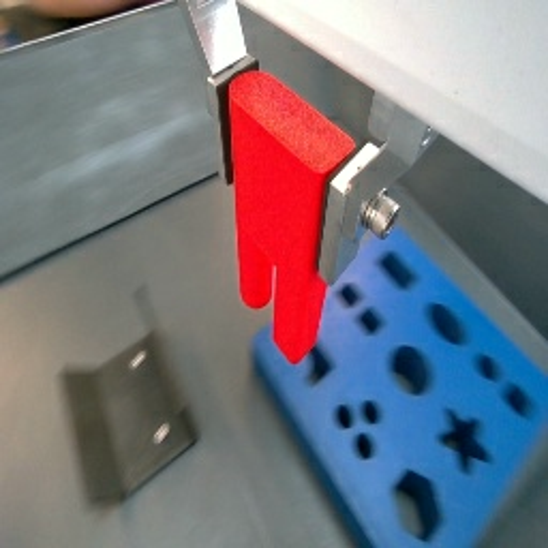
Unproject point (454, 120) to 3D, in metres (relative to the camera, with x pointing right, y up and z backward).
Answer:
(0.036, 0.022, -0.064)

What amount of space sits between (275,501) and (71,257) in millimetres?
372

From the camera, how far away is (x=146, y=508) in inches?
12.91

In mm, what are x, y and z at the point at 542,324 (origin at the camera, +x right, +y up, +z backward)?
(344, -47, -414)

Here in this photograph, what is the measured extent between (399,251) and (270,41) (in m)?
0.363

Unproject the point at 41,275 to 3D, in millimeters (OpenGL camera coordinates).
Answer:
(-315, -1, -461)

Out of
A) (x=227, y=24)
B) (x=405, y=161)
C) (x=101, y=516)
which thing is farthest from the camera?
(x=101, y=516)

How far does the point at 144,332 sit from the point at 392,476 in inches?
11.98

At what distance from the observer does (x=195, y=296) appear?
0.445 m

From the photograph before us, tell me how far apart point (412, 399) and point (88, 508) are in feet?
1.083

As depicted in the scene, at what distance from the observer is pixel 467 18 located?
0.187 feet

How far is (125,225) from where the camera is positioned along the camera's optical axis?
50.3 cm

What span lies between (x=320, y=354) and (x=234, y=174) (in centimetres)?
25.0

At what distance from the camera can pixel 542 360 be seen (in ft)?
1.318

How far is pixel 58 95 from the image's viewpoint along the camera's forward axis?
47.0 centimetres

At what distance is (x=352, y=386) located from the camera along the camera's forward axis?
13.16 inches

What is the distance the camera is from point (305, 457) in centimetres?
34.7

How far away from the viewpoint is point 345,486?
0.956ft

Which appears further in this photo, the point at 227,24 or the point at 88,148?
the point at 88,148

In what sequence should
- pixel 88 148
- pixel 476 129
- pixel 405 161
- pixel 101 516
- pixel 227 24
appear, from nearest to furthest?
1. pixel 476 129
2. pixel 405 161
3. pixel 227 24
4. pixel 101 516
5. pixel 88 148

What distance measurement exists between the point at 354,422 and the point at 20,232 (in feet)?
1.550

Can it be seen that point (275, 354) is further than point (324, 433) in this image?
Yes

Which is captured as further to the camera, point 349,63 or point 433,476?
point 433,476
